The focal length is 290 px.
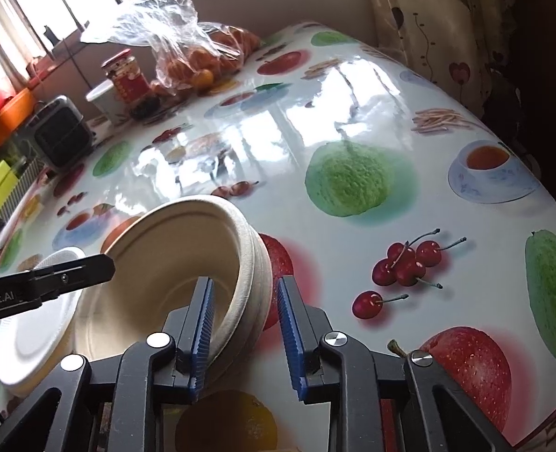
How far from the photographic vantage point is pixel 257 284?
123 mm

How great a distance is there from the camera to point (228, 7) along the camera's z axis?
21.41 inches

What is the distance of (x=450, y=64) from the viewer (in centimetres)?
38.8

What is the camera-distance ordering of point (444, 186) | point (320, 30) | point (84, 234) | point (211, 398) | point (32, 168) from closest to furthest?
point (211, 398) < point (444, 186) < point (84, 234) < point (320, 30) < point (32, 168)

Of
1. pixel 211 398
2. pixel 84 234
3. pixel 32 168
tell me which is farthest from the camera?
pixel 32 168

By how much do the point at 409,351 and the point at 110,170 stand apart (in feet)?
1.428

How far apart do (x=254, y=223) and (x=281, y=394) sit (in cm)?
13.2

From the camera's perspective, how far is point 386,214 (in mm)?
196

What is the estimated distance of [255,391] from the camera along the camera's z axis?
147mm

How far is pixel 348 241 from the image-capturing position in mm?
194

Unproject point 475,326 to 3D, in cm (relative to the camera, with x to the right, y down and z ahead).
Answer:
(11.5, 5.8, 12.8)

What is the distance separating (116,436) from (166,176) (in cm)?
30.9

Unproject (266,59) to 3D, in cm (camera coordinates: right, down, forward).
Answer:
(-1.5, -31.2, 47.5)

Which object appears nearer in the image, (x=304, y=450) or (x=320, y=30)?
(x=304, y=450)

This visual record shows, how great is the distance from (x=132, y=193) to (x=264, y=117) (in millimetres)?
187

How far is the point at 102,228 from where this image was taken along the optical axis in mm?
290

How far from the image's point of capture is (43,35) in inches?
18.99

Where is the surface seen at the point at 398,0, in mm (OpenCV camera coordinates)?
(233, -392, 363)

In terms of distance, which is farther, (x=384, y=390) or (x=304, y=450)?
(x=304, y=450)

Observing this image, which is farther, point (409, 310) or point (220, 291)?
point (220, 291)

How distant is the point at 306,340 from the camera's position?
8.1 cm

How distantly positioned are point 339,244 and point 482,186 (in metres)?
0.122

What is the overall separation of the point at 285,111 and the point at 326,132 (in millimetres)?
76
